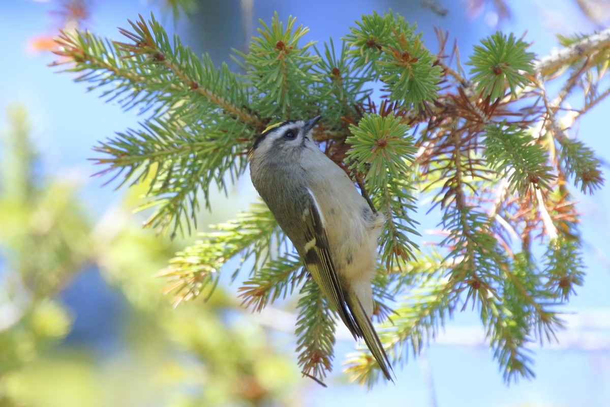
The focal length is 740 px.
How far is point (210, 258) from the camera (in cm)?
20.9
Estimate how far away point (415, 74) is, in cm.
17.6
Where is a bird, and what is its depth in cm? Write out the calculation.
Position in the image: (323, 222)
Endpoints: (274, 125), (391, 379)
Size in pixels = √((391 − 274)² + (379 − 125)²) = 280 px
Real size ≈ 9.0 cm
Depth = focal length × real size ÷ size in pixels = 740 × 9.0 ÷ 280 = 23.8 cm
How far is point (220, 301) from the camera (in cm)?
30.7
